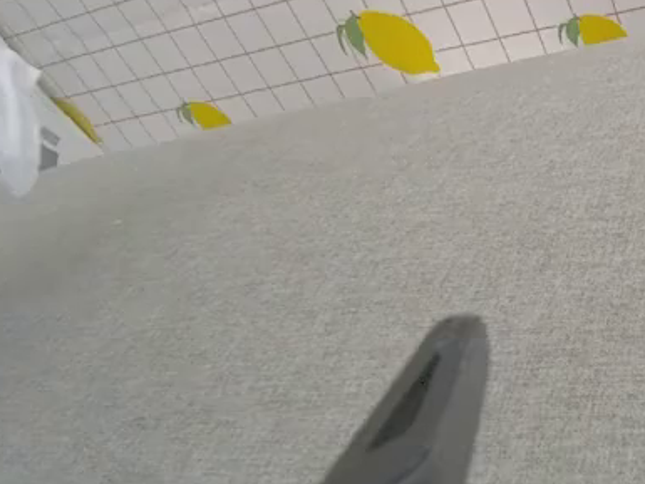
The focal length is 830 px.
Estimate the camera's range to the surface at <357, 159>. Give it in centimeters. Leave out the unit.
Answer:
37.9
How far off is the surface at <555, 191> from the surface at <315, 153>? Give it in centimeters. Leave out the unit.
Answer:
16.1
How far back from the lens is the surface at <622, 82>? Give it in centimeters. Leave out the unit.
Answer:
31.3
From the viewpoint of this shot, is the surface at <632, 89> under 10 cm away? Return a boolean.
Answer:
False
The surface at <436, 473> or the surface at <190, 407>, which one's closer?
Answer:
surface at <436, 473>
